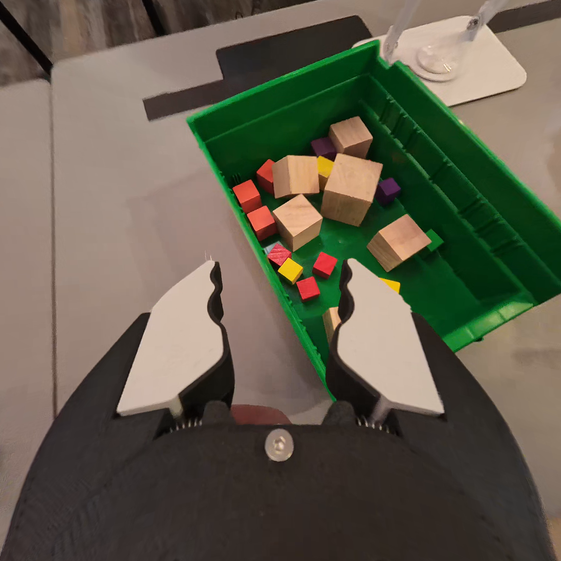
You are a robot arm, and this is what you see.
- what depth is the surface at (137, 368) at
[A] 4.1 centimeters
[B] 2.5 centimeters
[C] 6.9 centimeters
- C
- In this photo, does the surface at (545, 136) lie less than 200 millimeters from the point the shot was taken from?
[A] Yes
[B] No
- B
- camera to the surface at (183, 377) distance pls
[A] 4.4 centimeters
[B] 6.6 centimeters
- B
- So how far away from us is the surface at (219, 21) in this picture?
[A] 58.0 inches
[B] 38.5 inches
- A
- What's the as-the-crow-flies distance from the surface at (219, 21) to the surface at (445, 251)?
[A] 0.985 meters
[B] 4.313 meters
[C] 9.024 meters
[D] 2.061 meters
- D
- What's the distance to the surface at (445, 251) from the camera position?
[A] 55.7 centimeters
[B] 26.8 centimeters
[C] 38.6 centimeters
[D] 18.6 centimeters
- B
